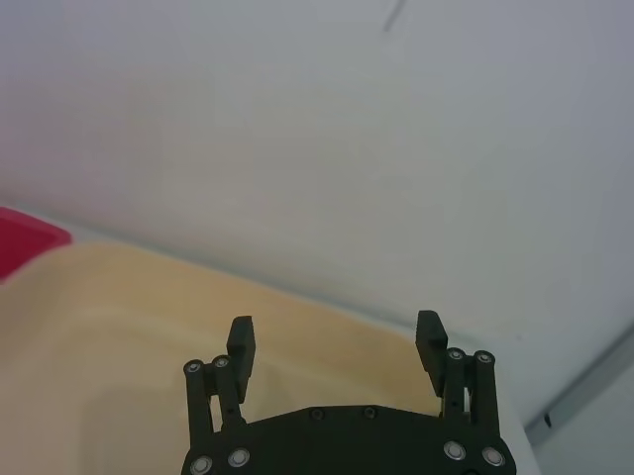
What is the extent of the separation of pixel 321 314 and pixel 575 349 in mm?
278

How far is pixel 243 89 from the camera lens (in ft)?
1.051

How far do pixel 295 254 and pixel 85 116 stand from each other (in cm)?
23.4

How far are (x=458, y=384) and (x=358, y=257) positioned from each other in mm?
235

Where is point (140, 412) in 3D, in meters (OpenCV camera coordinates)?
(-0.123, 0.120, 0.265)

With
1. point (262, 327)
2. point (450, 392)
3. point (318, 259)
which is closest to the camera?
point (450, 392)

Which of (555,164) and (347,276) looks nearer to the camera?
(555,164)

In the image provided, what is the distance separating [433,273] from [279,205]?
0.159 metres

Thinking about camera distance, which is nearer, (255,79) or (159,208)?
(255,79)

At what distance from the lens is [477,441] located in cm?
10.2

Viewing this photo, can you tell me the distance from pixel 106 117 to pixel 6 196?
0.159 meters

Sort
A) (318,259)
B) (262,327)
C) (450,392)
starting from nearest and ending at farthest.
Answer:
(450,392) → (262,327) → (318,259)

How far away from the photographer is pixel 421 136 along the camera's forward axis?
0.314 meters

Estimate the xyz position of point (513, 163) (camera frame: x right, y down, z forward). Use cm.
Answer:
(15.8, -6.0, 31.4)

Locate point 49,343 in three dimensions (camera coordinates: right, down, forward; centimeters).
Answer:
(-19.7, 7.8, 28.1)

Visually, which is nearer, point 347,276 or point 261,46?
point 261,46

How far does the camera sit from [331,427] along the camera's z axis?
108mm

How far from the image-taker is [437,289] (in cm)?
37.8

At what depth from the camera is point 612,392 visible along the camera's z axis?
0.366 meters

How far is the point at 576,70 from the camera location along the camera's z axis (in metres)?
0.282

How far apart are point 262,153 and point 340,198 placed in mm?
79

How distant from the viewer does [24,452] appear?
0.759ft

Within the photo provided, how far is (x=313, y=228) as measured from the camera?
0.364 metres
